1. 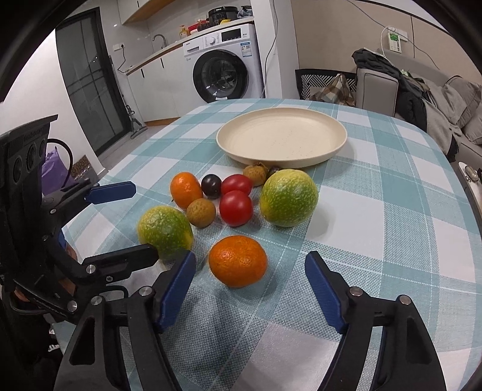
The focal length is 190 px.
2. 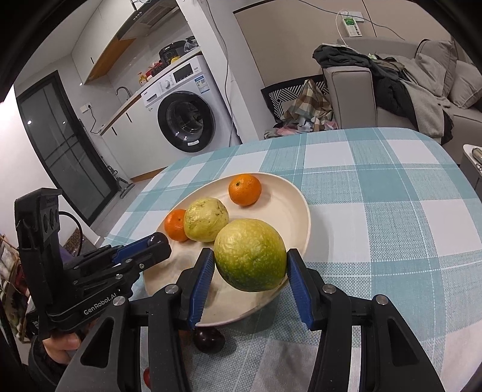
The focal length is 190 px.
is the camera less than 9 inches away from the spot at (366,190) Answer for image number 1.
Yes.

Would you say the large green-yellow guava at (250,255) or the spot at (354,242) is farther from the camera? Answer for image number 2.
The spot at (354,242).

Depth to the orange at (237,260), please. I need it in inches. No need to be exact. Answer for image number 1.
4 inches.

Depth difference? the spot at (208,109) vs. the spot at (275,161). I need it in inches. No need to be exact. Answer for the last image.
31 inches.

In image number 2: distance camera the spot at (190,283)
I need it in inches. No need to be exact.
3 inches.

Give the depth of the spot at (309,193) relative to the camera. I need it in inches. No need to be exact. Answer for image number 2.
8 inches.

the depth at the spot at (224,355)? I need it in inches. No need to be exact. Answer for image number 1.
4 inches.

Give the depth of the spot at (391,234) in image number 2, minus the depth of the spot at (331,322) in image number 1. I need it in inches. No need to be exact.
3 inches.

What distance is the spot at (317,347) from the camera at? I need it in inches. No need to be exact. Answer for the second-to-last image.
3 inches.

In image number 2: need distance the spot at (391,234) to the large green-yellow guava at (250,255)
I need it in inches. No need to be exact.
5 inches.

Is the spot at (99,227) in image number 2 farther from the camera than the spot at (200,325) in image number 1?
Yes.

